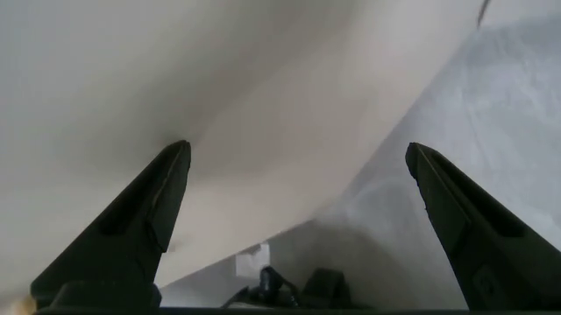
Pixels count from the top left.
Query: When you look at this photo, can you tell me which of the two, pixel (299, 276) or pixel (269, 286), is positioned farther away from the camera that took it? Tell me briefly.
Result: Pixel (299, 276) is more distant.
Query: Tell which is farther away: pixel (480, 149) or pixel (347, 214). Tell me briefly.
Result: The more distant is pixel (347, 214).
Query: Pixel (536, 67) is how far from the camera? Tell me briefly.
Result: Somewhere near 50.9 cm.
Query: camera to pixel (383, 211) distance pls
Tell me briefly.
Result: That's 60.2 cm.
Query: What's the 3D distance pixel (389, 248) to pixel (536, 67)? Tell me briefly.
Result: Approximately 42.6 cm.
